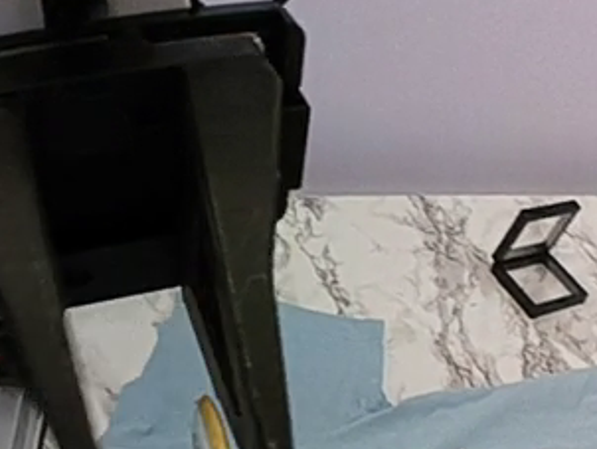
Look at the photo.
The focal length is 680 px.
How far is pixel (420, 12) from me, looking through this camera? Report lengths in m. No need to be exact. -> Approximately 0.67 m.
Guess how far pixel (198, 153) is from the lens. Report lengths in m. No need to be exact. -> Approximately 0.13 m.
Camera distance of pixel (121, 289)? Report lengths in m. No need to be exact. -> Approximately 0.17 m.
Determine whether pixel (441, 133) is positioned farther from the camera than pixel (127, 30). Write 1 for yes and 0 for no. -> 1
